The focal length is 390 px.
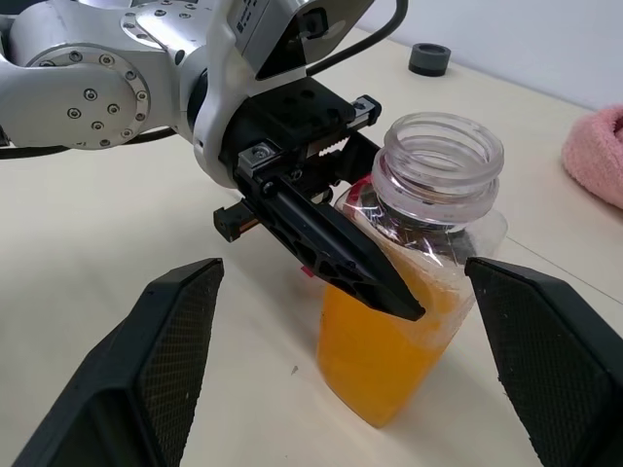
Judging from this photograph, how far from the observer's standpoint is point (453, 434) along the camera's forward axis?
0.20 meters

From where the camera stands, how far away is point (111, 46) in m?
0.17

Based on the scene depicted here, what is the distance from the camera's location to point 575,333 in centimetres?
6.5

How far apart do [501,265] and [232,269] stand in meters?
0.21

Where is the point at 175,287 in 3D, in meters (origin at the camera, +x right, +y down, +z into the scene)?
(-0.026, 0.011, 0.076)

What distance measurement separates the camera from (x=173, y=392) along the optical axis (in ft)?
0.22

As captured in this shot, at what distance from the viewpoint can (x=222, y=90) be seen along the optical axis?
14.5 cm

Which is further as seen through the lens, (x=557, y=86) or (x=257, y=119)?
(x=557, y=86)

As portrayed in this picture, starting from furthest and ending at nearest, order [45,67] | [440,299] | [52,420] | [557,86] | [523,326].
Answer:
[557,86]
[45,67]
[440,299]
[523,326]
[52,420]

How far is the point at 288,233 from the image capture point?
14.1 centimetres

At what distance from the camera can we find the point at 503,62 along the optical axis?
59.3 cm

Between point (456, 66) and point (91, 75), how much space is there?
1.994 feet

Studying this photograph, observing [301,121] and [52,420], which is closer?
[52,420]

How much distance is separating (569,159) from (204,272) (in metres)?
0.43

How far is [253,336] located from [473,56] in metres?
0.60

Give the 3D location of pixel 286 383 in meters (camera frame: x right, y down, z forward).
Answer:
(-0.011, 0.085, 0.216)

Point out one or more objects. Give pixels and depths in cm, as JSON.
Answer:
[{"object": "orange drink", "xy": [379, 359], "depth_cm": 16.7}]

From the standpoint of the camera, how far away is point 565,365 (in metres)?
0.07
